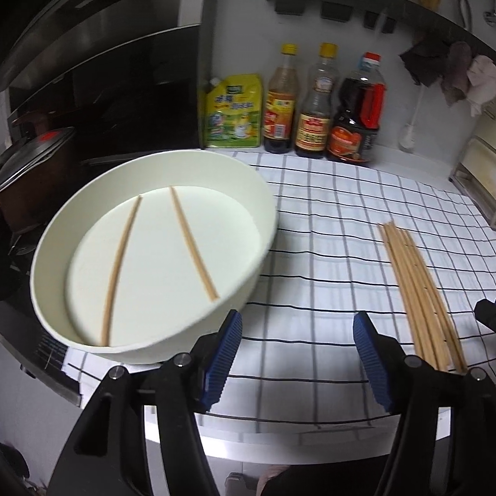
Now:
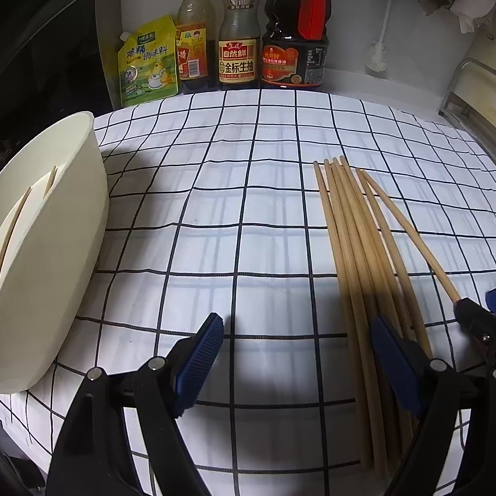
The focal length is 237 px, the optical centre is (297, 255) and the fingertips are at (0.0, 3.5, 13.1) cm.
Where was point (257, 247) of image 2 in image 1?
[359, 270]
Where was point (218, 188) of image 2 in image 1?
[327, 234]
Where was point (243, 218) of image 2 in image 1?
[348, 253]
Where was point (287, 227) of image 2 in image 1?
[371, 260]
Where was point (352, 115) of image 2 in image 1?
[394, 189]
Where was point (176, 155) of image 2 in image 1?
[287, 205]
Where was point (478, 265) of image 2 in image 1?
[469, 287]
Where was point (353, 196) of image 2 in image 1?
[401, 245]
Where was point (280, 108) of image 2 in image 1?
[348, 180]
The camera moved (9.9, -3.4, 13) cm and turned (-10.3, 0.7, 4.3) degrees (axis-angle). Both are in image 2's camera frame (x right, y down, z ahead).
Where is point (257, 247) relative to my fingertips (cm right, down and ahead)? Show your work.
Match in image 1: (359, 270)
Lens distortion: small
With the camera's turn undone = (359, 270) rotated by (10.3, -0.7, -4.3) degrees = (356, 223)
Shift in x = 356 − 257 = 99 px
Pixels from centre = 356 − 297 = 59 px
Depth = (focal length × move right − pixels from centre × move ahead) / shift = (237 × 9.9 − 59 × 13) / 99 = (2346.3 − 767) / 99 = 1579.3 / 99 = 16.0 cm
Right of the camera = (x − centre x) × depth / focal length = (257 − 297) × 16.0 / 237 = -2.7 cm
Down from the camera = (y − centre y) × depth / focal length = (247 − 255) × 16.0 / 237 = -0.5 cm
Offset = (right, down, depth) − fingertips = (-2.7, -0.5, 16.0) − (0.0, 3.5, 13.1) = (-2.7, -4.0, 2.9) cm
Between the fingers? no
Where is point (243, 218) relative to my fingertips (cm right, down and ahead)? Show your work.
Match in image 1: (348, 253)
Lens distortion: small
With the camera's turn undone = (348, 253) rotated by (10.3, -0.7, -4.3) degrees = (344, 206)
Shift in x = 344 − 243 = 101 px
Pixels from centre = 344 − 297 = 47 px
Depth = (focal length × move right − pixels from centre × move ahead) / shift = (237 × 9.9 − 47 × 13) / 101 = (2346.3 − 611) / 101 = 1735.3 / 101 = 17.2 cm
Right of the camera = (x − centre x) × depth / focal length = (243 − 297) × 17.2 / 237 = -3.9 cm
Down from the camera = (y − centre y) × depth / focal length = (218 − 255) × 17.2 / 237 = -2.7 cm
Offset = (right, down, depth) − fingertips = (-3.9, -2.7, 17.2) − (0.0, 3.5, 13.1) = (-3.9, -6.2, 4.1) cm
Between the fingers? no
